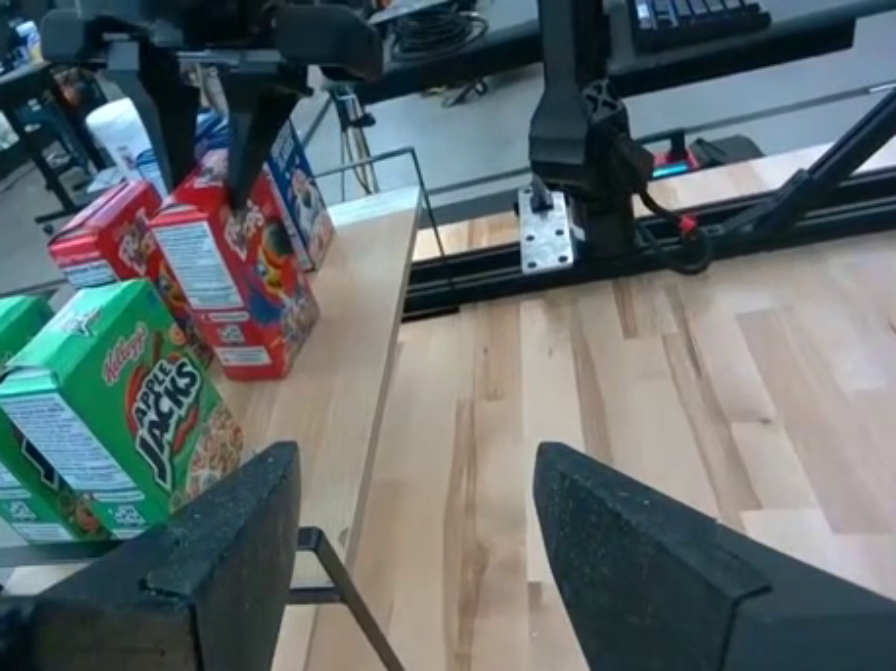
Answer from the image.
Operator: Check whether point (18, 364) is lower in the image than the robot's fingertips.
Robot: no
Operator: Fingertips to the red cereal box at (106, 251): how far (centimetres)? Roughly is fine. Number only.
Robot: 32
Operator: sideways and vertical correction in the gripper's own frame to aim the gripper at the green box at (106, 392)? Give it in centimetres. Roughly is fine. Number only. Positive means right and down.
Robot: [-11, 5]
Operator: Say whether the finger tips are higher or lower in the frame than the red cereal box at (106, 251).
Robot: lower
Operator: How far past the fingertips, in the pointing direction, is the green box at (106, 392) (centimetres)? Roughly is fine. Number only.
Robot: 14
